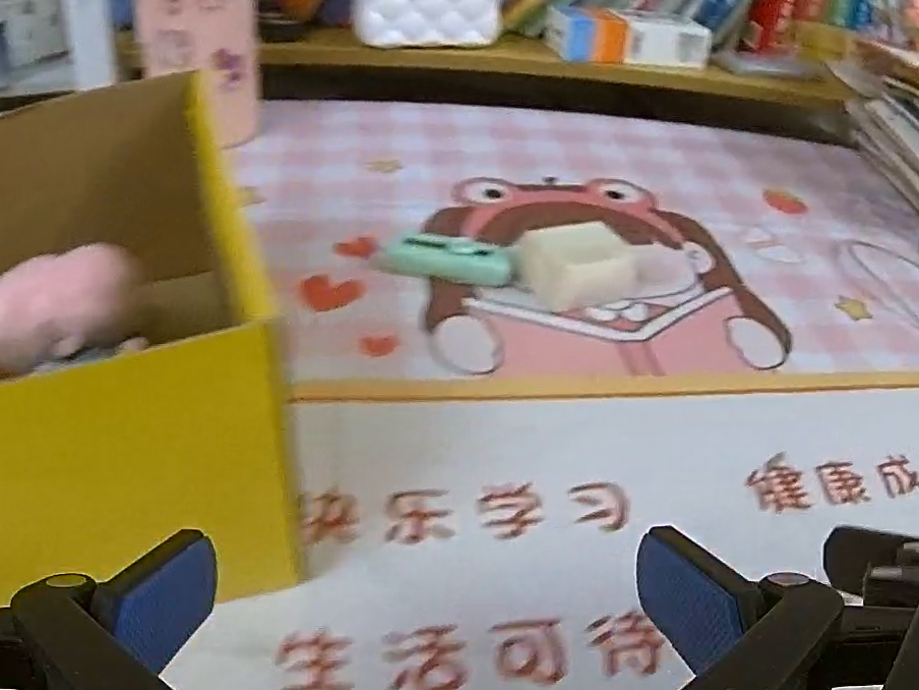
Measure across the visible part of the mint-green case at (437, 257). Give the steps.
True size ≈ 7.4 cm
Edges: (381, 248), (516, 270)
Apparent size = √((516 − 381)² + (270 − 248)²) = 137 px
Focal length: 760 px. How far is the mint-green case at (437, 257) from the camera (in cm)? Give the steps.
Depth = focal length × true size / apparent size = 760 × 7.4 / 137 = 41.1 cm
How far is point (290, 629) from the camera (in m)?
0.247
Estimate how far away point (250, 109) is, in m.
0.536
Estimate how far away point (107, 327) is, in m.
0.289
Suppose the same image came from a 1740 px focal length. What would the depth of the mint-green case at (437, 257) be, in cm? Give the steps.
Depth = focal length × true size / apparent size = 1740 × 7.4 / 137 = 94.0 cm
